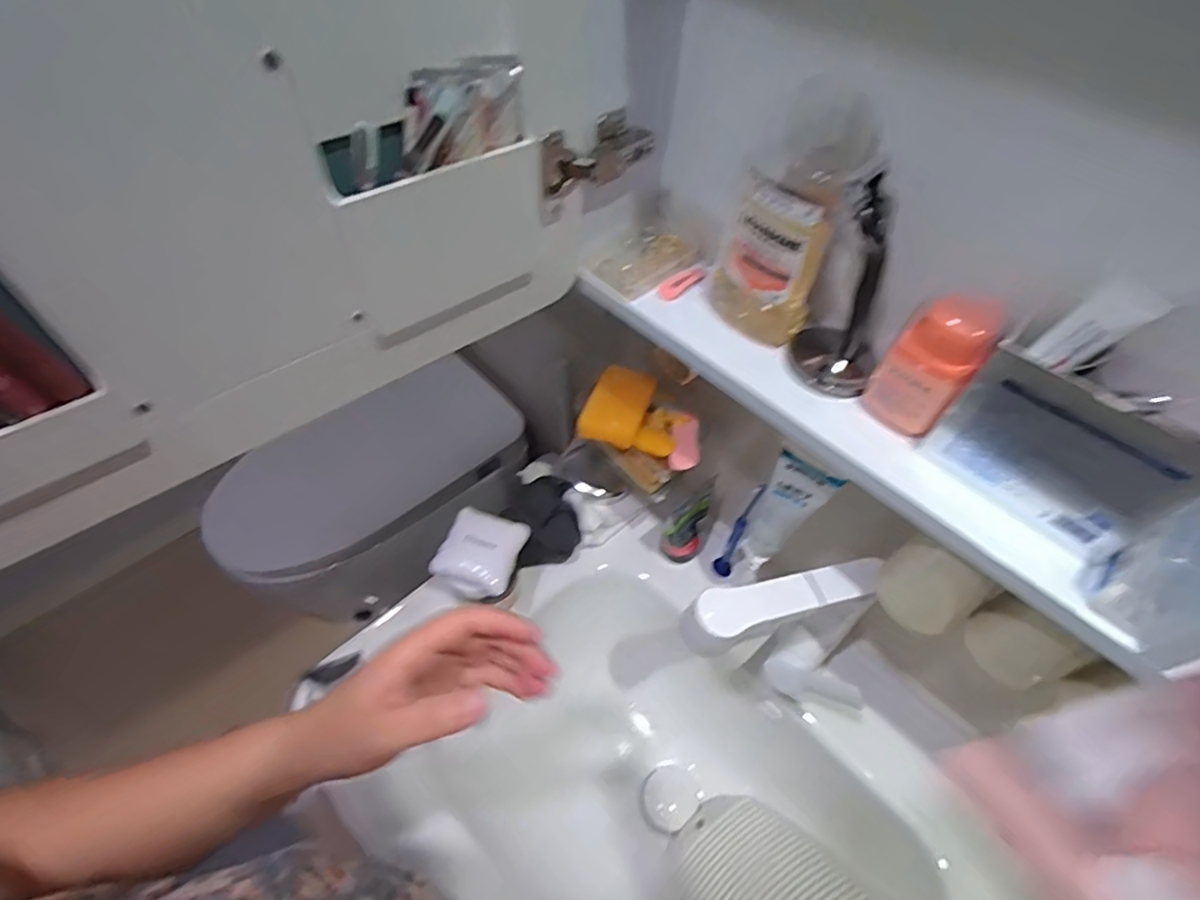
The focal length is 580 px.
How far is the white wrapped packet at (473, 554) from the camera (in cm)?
60.8
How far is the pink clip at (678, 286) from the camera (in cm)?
48.5
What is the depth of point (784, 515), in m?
0.501
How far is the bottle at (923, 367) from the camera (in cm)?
38.3
